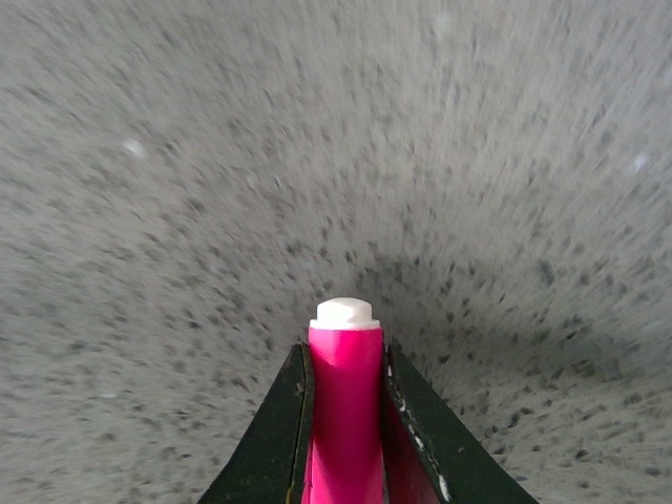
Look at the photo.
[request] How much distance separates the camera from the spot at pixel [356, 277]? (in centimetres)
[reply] around 11.5 centimetres
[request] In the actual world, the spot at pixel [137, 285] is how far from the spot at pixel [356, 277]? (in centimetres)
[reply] around 5.6 centimetres
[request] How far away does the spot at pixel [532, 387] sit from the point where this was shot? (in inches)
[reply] around 4.4 inches
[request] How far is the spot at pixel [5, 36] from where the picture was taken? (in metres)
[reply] around 0.126 metres
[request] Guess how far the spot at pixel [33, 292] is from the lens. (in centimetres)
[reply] around 11.7 centimetres
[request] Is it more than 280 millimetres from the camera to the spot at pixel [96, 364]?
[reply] nope
